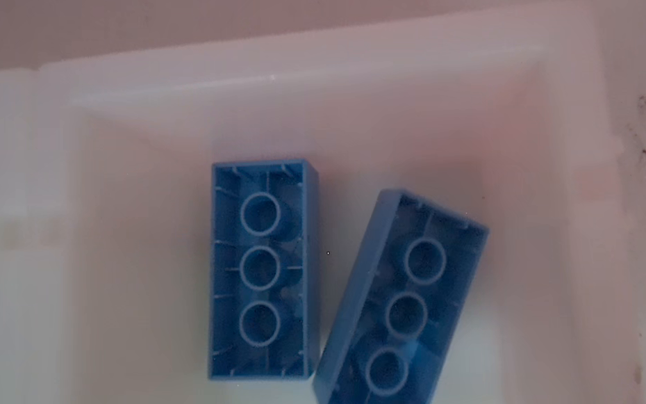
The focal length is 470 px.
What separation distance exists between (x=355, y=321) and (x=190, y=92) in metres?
0.073

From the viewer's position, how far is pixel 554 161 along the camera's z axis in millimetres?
91

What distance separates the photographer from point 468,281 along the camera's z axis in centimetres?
13.5

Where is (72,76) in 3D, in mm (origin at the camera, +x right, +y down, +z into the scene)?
(-54, -26, 109)

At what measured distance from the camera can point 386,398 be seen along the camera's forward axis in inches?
5.17

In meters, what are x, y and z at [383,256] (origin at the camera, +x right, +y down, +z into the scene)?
(0.018, 0.015, 0.138)

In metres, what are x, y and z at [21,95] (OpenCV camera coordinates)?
(-0.066, -0.022, 0.112)

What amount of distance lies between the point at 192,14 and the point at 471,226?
0.140 m

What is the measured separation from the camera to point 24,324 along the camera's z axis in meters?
0.104

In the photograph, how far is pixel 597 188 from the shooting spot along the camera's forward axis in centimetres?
8.6

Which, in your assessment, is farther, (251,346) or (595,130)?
(251,346)

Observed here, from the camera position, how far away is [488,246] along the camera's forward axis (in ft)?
0.517

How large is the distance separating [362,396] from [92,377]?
69 millimetres

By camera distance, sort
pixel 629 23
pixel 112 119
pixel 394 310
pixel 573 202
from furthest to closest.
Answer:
pixel 629 23 > pixel 394 310 > pixel 112 119 > pixel 573 202

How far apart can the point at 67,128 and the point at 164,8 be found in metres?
0.112

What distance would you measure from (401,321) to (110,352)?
0.248ft

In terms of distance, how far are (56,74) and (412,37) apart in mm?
79

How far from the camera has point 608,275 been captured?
83mm

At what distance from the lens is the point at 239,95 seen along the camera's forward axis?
0.354 ft

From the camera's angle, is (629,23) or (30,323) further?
(629,23)

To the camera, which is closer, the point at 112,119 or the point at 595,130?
the point at 595,130

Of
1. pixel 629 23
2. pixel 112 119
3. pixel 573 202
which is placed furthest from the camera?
pixel 629 23

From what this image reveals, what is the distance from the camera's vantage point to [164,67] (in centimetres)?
10.5
